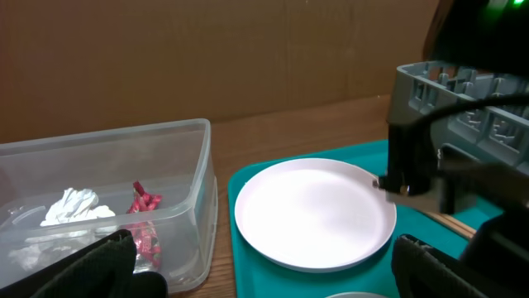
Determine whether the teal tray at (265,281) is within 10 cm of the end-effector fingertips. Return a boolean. false
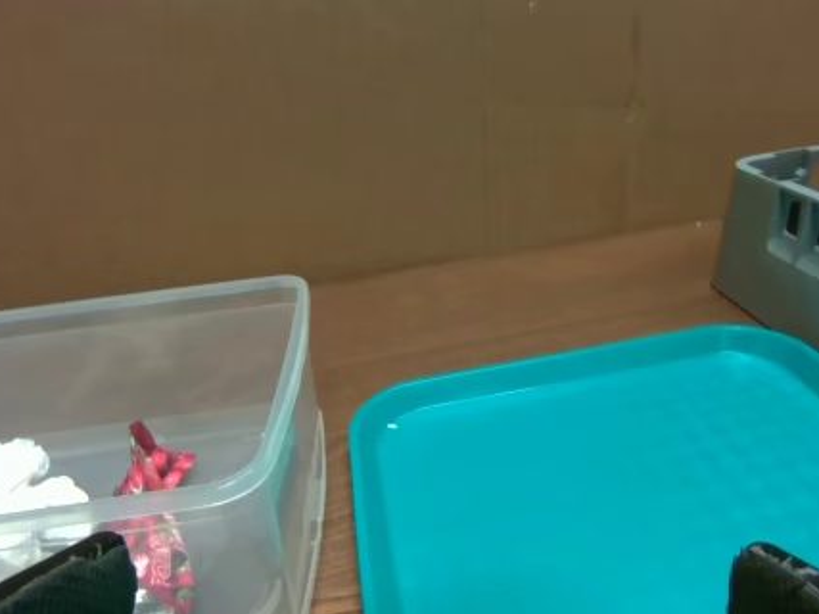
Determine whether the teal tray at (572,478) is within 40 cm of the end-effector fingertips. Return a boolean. true
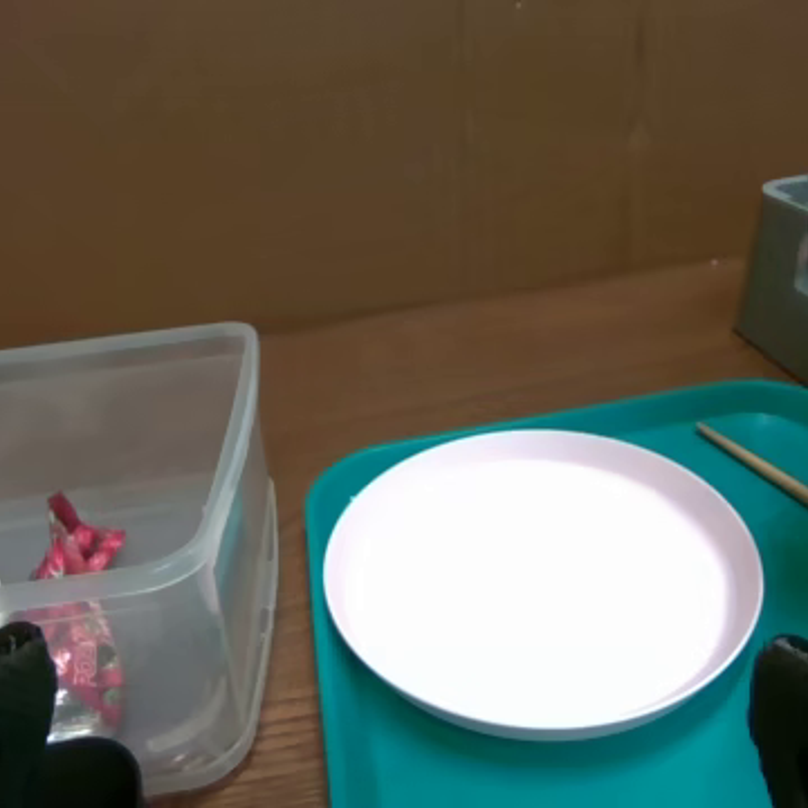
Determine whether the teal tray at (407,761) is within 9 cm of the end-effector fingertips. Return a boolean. false
